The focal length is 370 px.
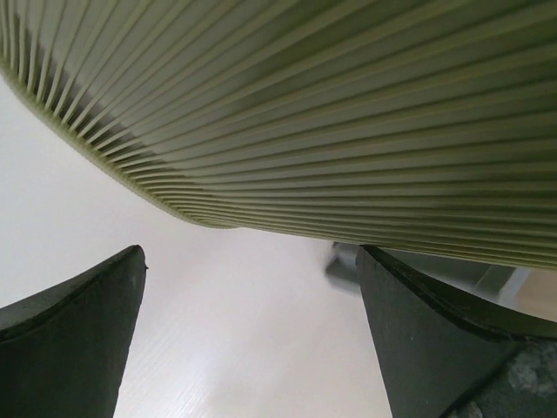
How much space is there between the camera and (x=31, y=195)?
0.220 metres

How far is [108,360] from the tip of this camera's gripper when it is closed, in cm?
6.3

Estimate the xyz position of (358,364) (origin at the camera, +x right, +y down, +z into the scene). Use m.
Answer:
(0.081, 0.160, 0.389)

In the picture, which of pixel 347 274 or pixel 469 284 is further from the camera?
pixel 347 274

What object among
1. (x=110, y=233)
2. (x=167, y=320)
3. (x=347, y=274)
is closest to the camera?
(x=110, y=233)

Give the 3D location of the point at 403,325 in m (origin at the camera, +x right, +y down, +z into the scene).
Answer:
(0.035, 0.033, 0.107)

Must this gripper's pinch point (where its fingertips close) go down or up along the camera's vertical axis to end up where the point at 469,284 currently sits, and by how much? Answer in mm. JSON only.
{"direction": "down", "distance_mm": 25}

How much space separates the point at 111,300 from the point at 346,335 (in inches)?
12.13

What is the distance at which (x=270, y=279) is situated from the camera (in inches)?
12.66

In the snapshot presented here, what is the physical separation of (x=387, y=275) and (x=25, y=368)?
97mm

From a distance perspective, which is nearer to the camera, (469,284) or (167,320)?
(469,284)

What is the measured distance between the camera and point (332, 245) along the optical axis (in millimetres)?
357

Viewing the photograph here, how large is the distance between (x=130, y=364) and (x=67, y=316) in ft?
0.673

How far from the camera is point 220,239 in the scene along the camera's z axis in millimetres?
292

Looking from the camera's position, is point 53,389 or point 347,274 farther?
point 347,274

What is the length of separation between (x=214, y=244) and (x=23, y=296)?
13.1 cm

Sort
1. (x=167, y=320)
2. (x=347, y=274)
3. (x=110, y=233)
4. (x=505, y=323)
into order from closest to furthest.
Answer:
1. (x=505, y=323)
2. (x=110, y=233)
3. (x=167, y=320)
4. (x=347, y=274)

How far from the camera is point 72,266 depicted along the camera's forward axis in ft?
0.772

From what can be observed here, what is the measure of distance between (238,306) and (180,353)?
0.189ft

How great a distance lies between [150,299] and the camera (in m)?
0.266

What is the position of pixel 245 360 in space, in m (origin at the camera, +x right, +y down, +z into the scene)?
(-0.028, 0.129, 0.315)

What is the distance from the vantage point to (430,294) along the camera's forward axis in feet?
0.315

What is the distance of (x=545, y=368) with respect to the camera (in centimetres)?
5.6

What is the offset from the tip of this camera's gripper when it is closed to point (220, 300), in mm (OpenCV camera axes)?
(-36, 55, 148)

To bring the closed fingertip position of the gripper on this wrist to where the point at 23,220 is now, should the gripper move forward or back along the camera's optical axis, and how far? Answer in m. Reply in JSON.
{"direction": "forward", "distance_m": 0.070}

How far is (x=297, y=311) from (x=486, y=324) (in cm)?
27.5

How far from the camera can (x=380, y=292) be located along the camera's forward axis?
0.408 feet
